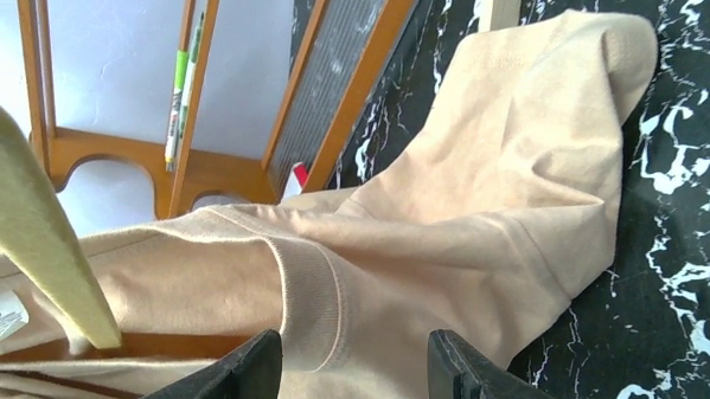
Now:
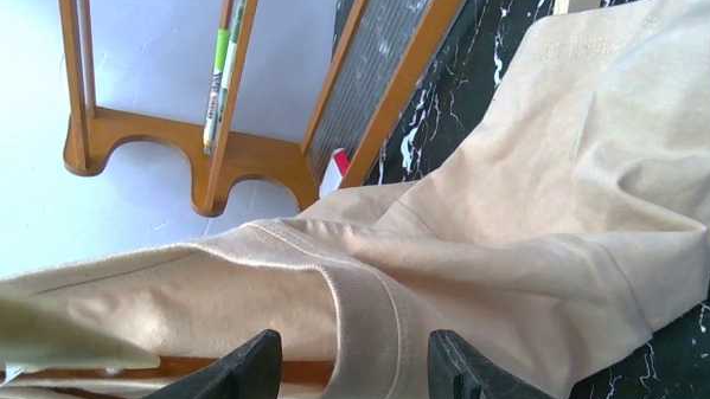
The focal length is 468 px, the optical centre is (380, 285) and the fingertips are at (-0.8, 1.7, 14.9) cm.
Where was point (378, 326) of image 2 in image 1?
[319, 289]
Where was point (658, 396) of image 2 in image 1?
[582, 358]
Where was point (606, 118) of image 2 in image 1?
[523, 117]
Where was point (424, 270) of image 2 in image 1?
[365, 247]
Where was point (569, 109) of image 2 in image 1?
[496, 113]
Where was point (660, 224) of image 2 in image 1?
[568, 202]
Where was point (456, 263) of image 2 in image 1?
[392, 239]
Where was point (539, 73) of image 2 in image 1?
[469, 83]
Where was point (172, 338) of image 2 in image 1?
[132, 315]
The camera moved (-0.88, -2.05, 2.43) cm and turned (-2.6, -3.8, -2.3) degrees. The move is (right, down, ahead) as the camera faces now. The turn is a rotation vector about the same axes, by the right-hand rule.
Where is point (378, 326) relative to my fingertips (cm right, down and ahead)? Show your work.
Same point in image 1: (319, 289)
Lens distortion: small
Corrected for the turn = (319, 289) rotated by (2.6, 3.8, 2.3) degrees = (351, 266)
Disparity in y = 266 − 326 = -60 px
Pixels from centre = 266 − 285 = -19 px
Depth = (focal length × move down − pixels from centre × move ahead) / disparity = (468 × (-2.05) − (-19) × 2.43) / (-60) = (-959.4 − (-46.17)) / (-60) = -913.23 / (-60) = 15.2 cm
Right of the camera = (x − centre x) × depth / focal length = (378 − 380) × 15.2 / 468 = -0.1 cm
Down from the camera = (y − centre y) × depth / focal length = (326 − 285) × 15.2 / 468 = 1.3 cm
From the fingertips = (right, down, depth) − fingertips = (-0.1, 1.3, 15.2) − (-0.8, 1.7, 14.9) = (0.7, -0.4, 0.3) cm
Between the fingers? yes
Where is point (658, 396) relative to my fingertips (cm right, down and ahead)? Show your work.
Same point in image 1: (582, 358)
Lens distortion: small
Corrected for the turn = (582, 358) rotated by (2.6, 3.8, 2.3) degrees = (616, 347)
Disparity in y = 347 − 396 = -49 px
Pixels from centre = 347 − 285 = 62 px
Depth = (focal length × move down − pixels from centre × move ahead) / disparity = (468 × (-2.05) − 62 × 2.43) / (-49) = (-959.4 − 150.66) / (-49) = -1110.06 / (-49) = 22.7 cm
Right of the camera ≈ 13.7 cm
Down from the camera ≈ 5.5 cm
From the fingertips = (right, down, depth) − fingertips = (13.7, 5.5, 22.7) − (-0.8, 1.7, 14.9) = (14.5, 3.8, 7.8) cm
Between the fingers? no
